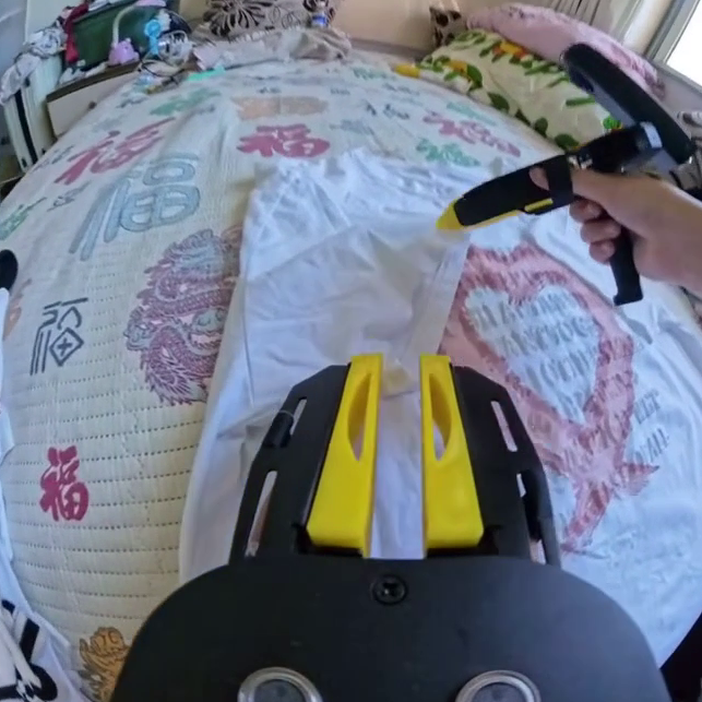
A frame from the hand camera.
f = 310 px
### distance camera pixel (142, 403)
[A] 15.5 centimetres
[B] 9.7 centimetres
[A] 15.5 centimetres

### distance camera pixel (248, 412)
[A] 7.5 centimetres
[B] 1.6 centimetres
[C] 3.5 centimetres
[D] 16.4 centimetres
[D] 16.4 centimetres

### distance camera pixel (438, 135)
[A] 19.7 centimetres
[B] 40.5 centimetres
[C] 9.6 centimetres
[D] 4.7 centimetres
[B] 40.5 centimetres

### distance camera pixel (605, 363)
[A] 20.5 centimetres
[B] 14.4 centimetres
[A] 20.5 centimetres

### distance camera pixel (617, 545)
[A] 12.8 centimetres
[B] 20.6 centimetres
[A] 12.8 centimetres

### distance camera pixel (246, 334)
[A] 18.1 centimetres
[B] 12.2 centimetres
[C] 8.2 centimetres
[A] 18.1 centimetres

